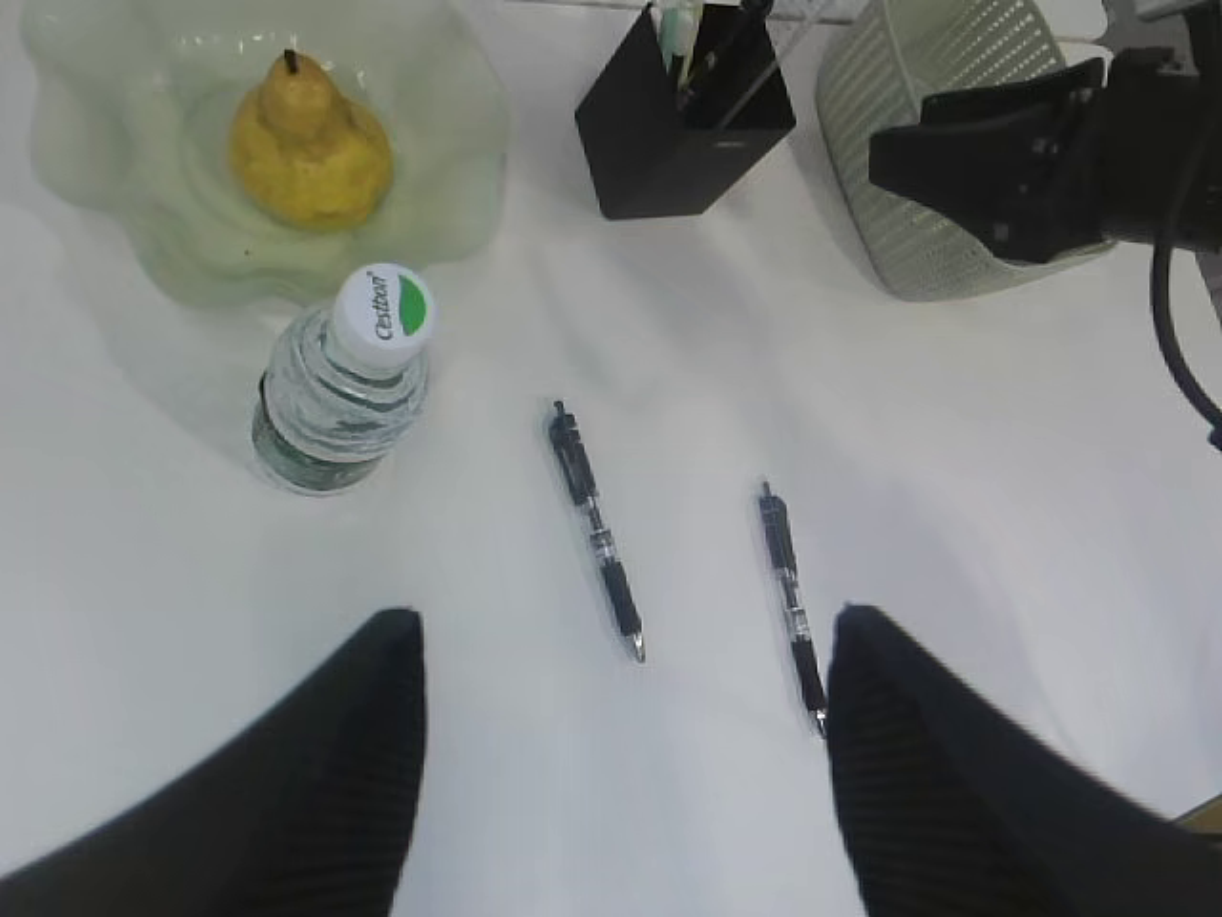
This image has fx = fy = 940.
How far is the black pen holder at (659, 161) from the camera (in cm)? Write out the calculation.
Real span ≈ 12.3 cm
Opposite edges: (580, 136), (783, 80)
Apparent span = √((783 - 580)² + (136 - 80)²) = 211 px
Depth = focal length · real span / apparent span = 940 · 12.3 / 211 = 54.8 cm
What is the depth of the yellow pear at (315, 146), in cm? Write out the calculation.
Real span ≈ 6.7 cm
Opposite edges: (261, 205), (355, 103)
Apparent span = √((355 - 261)² + (205 - 103)²) = 139 px
Depth = focal length · real span / apparent span = 940 · 6.7 / 139 = 45.3 cm
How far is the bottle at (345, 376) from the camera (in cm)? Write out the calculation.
Real span ≈ 5.6 cm
Opposite edges: (288, 329), (406, 427)
Apparent span = √((406 - 288)² + (427 - 329)²) = 153 px
Depth = focal length · real span / apparent span = 940 · 5.6 / 153 = 34.4 cm
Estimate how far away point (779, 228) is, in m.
0.628
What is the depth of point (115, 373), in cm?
43.3
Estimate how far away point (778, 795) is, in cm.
51.6
